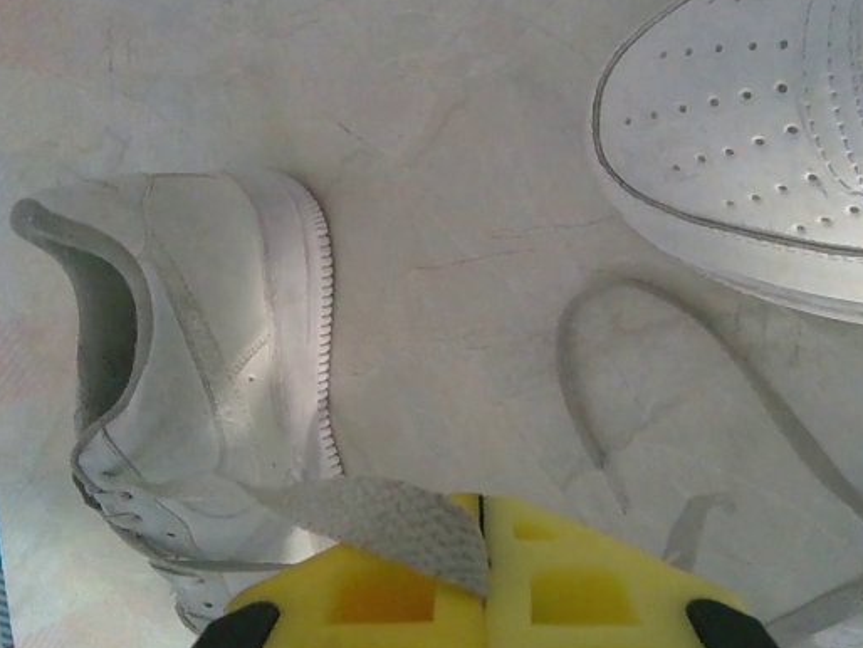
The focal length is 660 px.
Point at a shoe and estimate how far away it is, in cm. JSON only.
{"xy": [200, 272], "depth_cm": 26.0}
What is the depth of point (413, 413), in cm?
29.9
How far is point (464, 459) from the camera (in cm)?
28.6
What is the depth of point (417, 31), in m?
0.272
